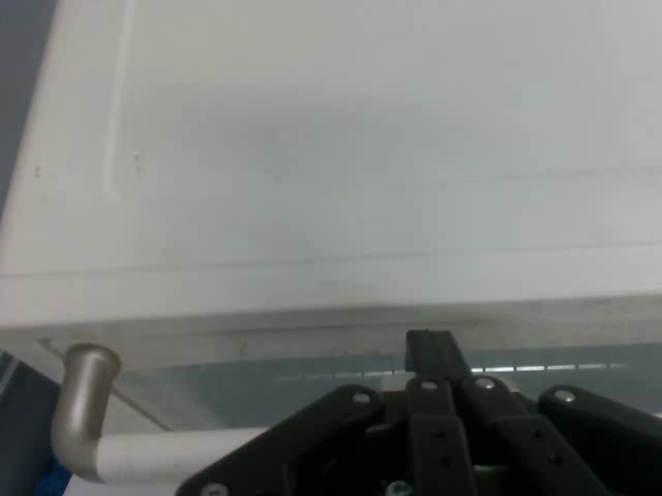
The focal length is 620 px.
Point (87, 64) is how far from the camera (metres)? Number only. 0.302
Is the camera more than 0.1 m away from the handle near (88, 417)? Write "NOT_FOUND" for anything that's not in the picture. Yes.
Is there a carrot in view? No.
